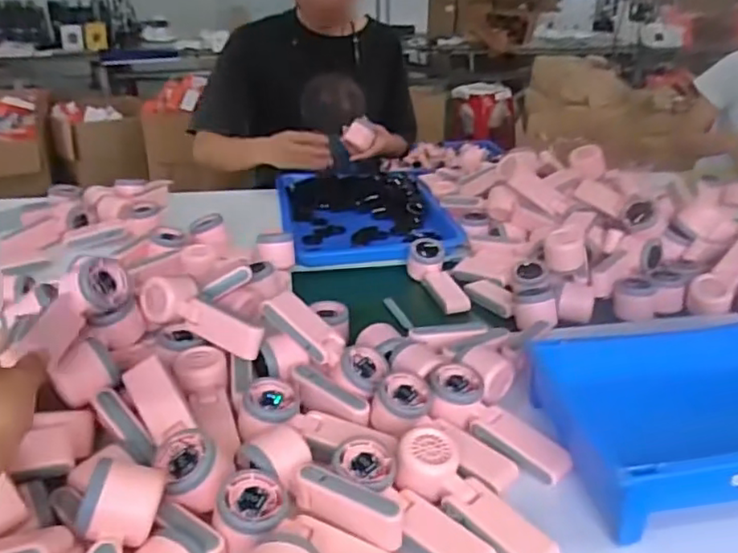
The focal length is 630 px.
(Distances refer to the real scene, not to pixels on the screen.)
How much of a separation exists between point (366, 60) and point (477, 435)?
108.0cm

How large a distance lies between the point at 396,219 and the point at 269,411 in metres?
0.71

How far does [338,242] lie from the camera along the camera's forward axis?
44.89 inches

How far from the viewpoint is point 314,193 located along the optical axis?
135.2 centimetres

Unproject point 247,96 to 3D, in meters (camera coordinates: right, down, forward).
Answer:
(-0.266, -0.395, 1.381)

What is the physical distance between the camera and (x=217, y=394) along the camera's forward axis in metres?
0.67

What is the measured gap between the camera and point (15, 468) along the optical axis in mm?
511

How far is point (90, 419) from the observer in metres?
0.61

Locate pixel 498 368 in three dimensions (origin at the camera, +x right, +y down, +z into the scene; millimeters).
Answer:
(147, 104, 716)

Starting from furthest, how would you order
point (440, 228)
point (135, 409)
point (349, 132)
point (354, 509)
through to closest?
point (349, 132) > point (440, 228) > point (135, 409) > point (354, 509)

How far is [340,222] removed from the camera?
4.075 ft

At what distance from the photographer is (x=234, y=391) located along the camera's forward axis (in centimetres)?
67.1

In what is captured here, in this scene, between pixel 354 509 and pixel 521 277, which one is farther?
pixel 521 277

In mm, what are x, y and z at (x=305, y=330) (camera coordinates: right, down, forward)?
(-72, 62, 719)

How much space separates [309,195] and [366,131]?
18.2 centimetres

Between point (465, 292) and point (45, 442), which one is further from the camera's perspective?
point (465, 292)

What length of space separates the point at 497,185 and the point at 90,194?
0.73 meters

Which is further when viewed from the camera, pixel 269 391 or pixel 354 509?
pixel 269 391

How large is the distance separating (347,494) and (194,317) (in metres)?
0.30

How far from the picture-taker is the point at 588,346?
787 mm

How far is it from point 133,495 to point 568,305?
2.115 feet

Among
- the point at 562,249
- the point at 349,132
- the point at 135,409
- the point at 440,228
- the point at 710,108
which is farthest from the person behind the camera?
the point at 710,108

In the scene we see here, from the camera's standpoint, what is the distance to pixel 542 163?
1.22 metres
